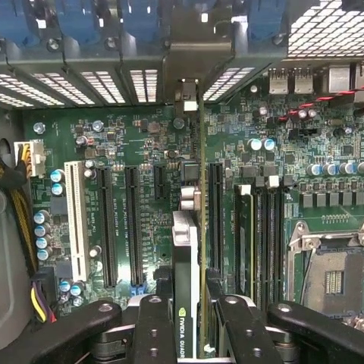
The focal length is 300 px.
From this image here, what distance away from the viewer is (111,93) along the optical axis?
168 millimetres

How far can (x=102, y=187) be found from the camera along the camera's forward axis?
0.213m

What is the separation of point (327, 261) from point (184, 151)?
14.3 cm

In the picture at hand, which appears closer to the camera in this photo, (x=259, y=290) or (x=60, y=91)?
(x=60, y=91)

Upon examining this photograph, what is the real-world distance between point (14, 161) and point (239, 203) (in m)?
0.163

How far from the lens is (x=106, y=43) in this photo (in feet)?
0.345

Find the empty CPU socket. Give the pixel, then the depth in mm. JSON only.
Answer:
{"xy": [335, 278], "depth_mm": 241}

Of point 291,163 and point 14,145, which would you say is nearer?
point 14,145

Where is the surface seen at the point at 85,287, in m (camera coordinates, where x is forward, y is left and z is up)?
(0.223, 0.074, -0.081)

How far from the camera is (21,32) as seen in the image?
0.308ft

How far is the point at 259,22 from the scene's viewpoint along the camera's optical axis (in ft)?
0.328

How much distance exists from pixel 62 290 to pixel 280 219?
0.172 meters

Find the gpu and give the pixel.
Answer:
[185, 264]

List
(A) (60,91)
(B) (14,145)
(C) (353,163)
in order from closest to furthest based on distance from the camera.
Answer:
(A) (60,91) → (B) (14,145) → (C) (353,163)

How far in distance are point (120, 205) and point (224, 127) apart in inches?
3.78

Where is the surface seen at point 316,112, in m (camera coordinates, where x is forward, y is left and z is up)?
(0.226, -0.100, 0.052)

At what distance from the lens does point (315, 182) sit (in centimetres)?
23.2

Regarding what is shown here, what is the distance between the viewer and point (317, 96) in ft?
0.696

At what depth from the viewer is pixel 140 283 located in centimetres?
22.5
